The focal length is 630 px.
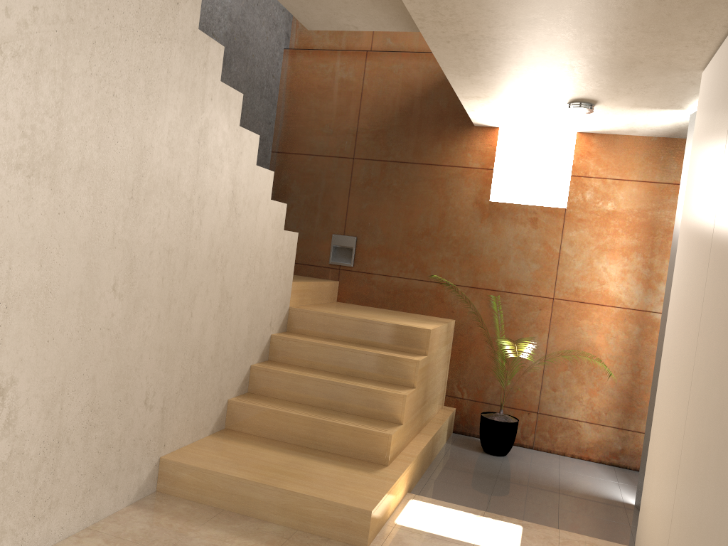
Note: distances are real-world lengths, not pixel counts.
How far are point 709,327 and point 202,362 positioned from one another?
250 cm

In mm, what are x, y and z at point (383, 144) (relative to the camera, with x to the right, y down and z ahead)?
(167, -1098, 5395)

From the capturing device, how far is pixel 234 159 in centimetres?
356

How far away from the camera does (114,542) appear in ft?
8.81

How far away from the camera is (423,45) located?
17.7 ft

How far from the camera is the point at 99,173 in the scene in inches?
101

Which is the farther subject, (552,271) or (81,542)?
(552,271)

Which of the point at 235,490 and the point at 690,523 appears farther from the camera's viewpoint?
the point at 235,490

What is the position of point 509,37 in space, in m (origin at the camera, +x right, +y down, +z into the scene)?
(0.72, -1.16, 3.11)

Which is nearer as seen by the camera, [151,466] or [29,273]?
[29,273]

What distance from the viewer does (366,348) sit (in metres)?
4.26

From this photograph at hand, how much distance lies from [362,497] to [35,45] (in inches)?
93.0

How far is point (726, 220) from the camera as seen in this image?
230 centimetres

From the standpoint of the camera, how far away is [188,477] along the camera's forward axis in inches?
126

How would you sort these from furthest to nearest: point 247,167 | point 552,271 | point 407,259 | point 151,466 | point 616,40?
point 407,259 → point 552,271 → point 247,167 → point 151,466 → point 616,40

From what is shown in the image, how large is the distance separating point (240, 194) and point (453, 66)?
4.76ft

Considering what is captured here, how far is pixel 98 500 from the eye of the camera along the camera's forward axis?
2.83m

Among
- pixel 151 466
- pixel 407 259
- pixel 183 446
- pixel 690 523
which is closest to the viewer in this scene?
pixel 690 523

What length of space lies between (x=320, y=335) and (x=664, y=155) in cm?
290

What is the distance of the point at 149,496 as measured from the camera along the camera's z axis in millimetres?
3178

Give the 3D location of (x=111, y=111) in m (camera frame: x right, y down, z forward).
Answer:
(-1.04, -0.66, 2.59)

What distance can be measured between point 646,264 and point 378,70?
2.70m

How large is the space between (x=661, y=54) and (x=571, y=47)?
0.42 metres
